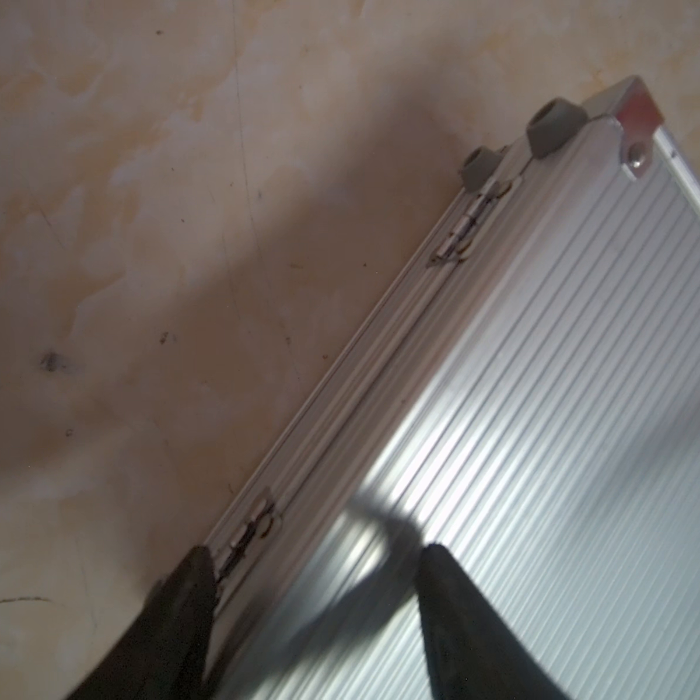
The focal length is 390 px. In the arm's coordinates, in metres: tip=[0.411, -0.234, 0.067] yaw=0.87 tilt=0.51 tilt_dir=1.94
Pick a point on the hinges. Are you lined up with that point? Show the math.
Hinges: at (464, 237)
Spot straight below the gripper: (309, 567)
Gap right in the image: about 0.049 m
Gap up in the image: about 0.080 m
Image right, in the arm's axes = (cos(yaw), sin(yaw)) = (cos(0.87), sin(0.87)) = (0.645, 0.764)
Image up, in the arm's axes = (-sin(yaw), cos(yaw)) = (-0.764, 0.645)
Move = gap right * image right + gap up * image up = 0.049 * (0.645, 0.764) + 0.080 * (-0.764, 0.645) = (-0.030, 0.089) m
Goal = tip + move = (0.411, -0.234) + (-0.030, 0.089) = (0.381, -0.145) m
Distance to move = sqrt((-0.030)^2 + 0.089^2) = 0.094 m
Lined up (within 0.02 m)? 0.094 >= 0.02, so no
